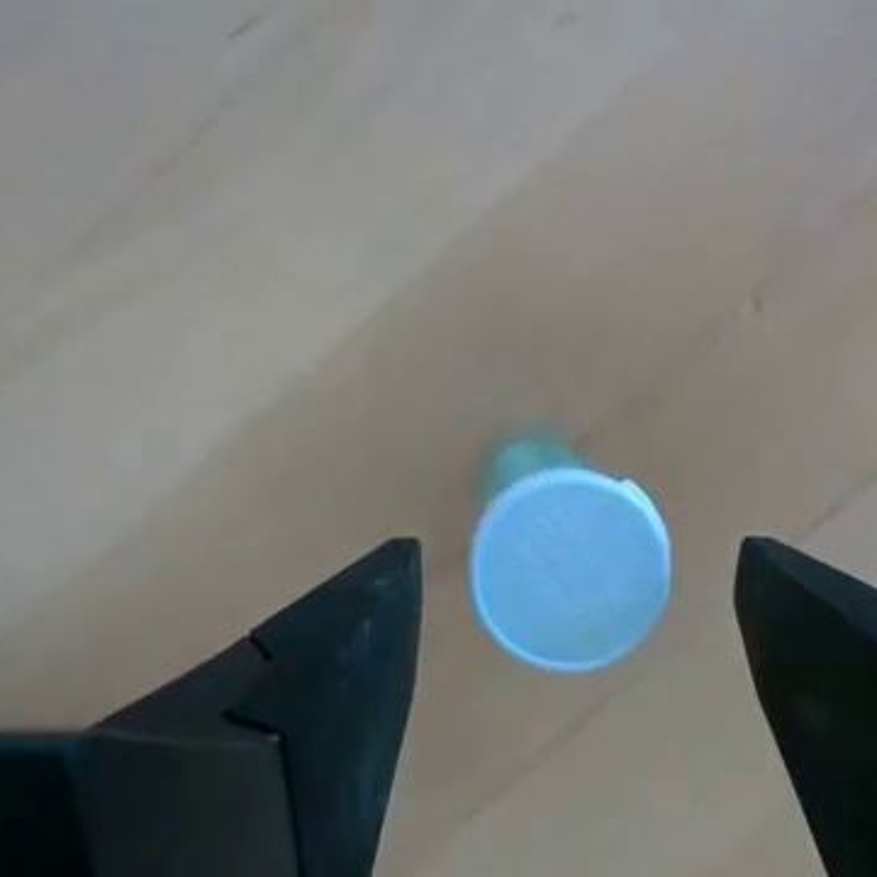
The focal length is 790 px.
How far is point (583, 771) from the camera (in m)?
0.173
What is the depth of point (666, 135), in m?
0.155
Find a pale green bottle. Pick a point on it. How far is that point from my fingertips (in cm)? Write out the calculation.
Where the fingertips would meet: at (571, 584), depth ≈ 11.0 cm
Pale green bottle: at (568, 568), depth ≈ 10.3 cm
Ahead = object depth - fingertip depth = 10.3 - 11.0 = -0.7 cm
Right of the fingertips ≈ -0.1 cm
Down from the fingertips ≈ -0.3 cm
Distance = √(ahead² + right² + down²) = √((-0.7)² + (-0.1)² + (-0.3)²) = 0.8 cm
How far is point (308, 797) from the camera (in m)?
0.062
